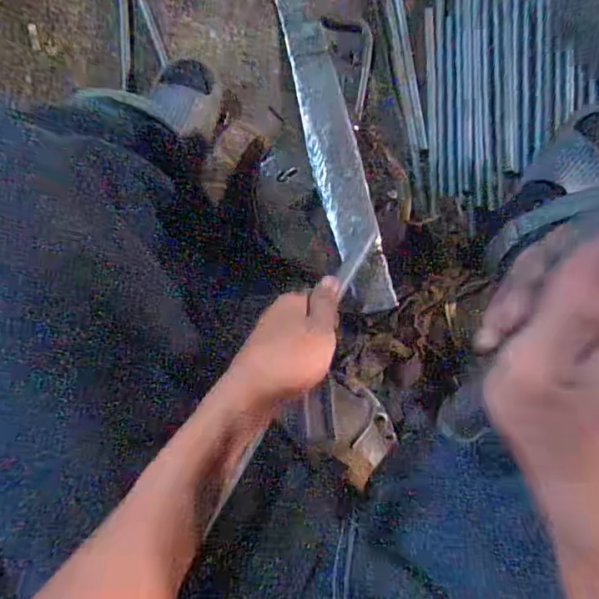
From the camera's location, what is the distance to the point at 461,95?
0.761m

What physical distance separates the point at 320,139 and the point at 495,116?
0.450 m

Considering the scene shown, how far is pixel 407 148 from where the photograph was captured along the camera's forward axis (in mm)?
759

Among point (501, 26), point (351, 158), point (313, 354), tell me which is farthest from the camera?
point (501, 26)

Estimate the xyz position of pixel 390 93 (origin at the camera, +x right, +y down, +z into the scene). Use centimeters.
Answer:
(14.5, -32.8, 76.2)

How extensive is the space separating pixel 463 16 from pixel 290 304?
646 millimetres

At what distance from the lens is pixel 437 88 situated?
0.761 m

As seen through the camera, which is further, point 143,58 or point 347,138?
point 143,58

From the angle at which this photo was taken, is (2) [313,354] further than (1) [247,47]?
No

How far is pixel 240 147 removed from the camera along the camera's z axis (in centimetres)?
60.1

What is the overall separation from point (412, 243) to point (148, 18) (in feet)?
1.750

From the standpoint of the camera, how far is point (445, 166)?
0.757m

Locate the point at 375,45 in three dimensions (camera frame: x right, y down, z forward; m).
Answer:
(0.122, -0.402, 0.760)

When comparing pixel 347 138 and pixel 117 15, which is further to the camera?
pixel 117 15

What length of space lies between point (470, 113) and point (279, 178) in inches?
14.52

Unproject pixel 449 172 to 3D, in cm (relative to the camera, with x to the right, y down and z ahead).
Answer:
(23.8, -20.1, 75.6)

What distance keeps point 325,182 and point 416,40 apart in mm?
473

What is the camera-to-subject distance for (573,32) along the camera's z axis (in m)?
0.680

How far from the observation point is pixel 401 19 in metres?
0.756

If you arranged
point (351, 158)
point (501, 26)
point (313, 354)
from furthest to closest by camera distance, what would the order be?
point (501, 26) > point (351, 158) > point (313, 354)

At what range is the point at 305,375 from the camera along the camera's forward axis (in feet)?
1.105

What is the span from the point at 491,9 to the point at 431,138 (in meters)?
0.213

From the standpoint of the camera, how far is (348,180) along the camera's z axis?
1.432 ft
